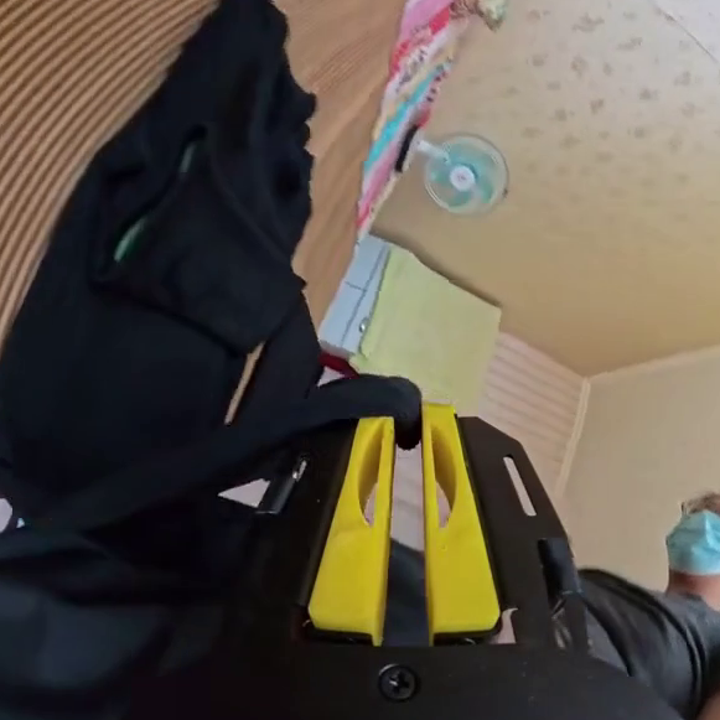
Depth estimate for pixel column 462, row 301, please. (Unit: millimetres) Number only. 2785
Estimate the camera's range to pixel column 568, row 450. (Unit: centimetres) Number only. 296.7
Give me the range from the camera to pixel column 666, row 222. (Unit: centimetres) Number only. 133.6
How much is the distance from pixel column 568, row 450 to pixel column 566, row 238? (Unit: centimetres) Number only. 215.7
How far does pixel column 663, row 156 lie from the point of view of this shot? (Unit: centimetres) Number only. 105.8
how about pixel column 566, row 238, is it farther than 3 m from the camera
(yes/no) no
